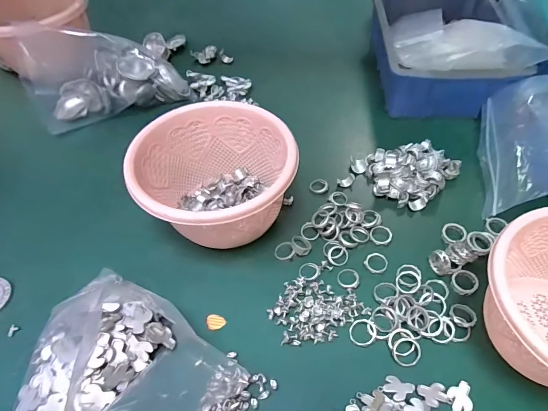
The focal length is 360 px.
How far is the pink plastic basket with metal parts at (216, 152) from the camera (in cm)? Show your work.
Edge pixels: (123, 175), (296, 175)
True size ≈ 17.4 cm
Size in pixels = 296 - 123 = 173 px
Distance = focal length * true size / size in pixels = 360 * 17.4 / 173 = 36.2 cm
